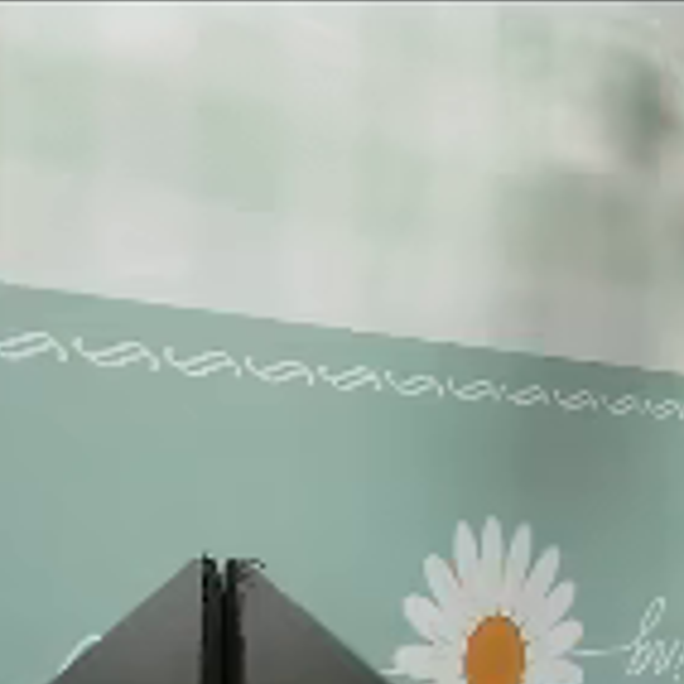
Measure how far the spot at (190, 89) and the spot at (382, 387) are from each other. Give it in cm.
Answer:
13.5 cm
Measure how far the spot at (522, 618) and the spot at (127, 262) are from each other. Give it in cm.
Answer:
23.7 cm
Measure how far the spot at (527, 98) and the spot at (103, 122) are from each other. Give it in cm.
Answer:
22.2 cm
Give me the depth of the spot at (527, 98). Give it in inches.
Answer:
20.9 in
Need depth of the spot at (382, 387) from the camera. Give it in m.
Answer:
0.455 m
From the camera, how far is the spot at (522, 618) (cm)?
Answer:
49.7 cm
